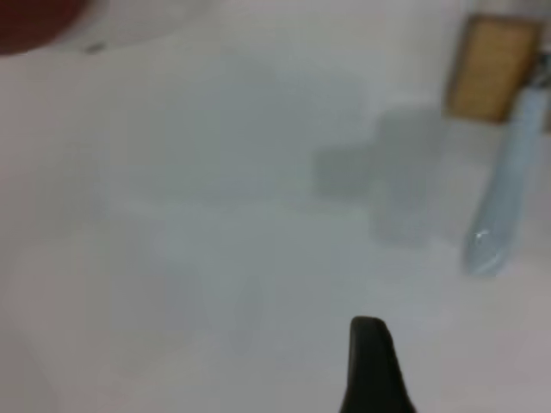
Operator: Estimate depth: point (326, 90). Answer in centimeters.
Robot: around 22.6 centimeters
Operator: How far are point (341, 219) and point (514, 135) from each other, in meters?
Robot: around 0.086 meters
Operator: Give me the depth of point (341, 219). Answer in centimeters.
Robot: around 24.4 centimeters
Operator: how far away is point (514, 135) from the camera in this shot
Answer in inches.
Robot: around 7.1 inches
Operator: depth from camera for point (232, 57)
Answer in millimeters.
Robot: around 232 millimeters
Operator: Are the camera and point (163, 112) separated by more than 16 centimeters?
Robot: yes
